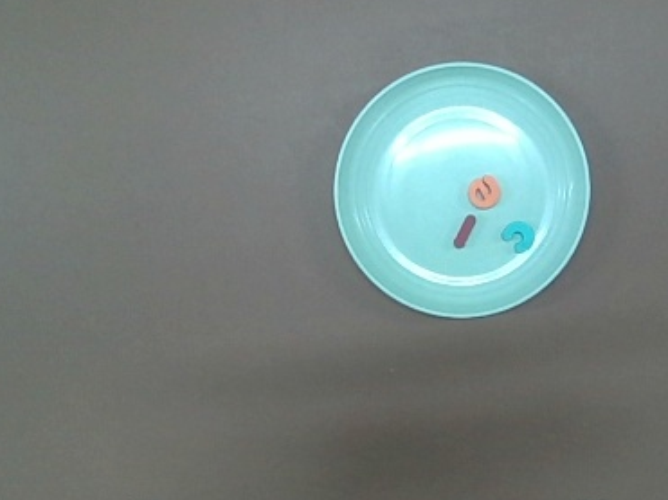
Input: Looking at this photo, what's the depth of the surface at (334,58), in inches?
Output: Approx. 22.2 inches.
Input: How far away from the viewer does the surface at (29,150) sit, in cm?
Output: Approx. 60.6 centimeters.
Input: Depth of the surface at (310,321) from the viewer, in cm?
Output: Approx. 58.2 centimeters.
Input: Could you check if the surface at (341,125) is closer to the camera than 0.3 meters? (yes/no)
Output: No.
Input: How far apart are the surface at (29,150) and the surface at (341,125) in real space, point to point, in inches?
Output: Approx. 10.2 inches.
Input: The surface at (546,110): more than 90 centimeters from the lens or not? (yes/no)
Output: No.
